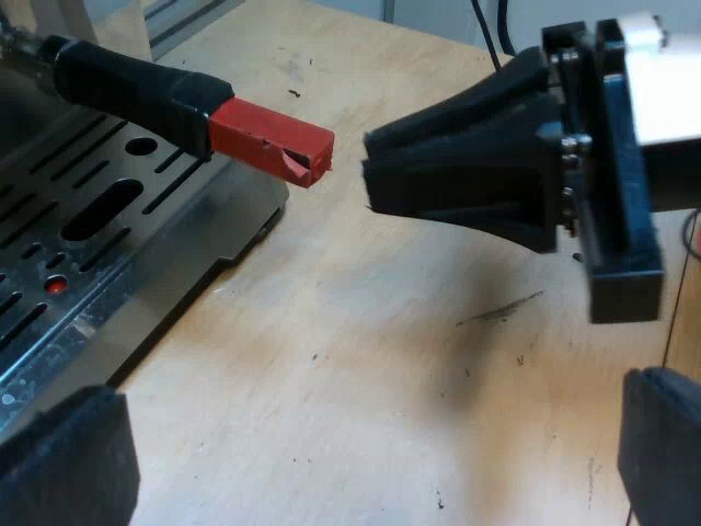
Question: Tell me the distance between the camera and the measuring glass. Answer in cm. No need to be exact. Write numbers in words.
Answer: Not in view

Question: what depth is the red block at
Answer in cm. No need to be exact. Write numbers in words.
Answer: Twenty-five centimetres

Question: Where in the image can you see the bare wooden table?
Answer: <362, 362>

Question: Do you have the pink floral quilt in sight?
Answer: No

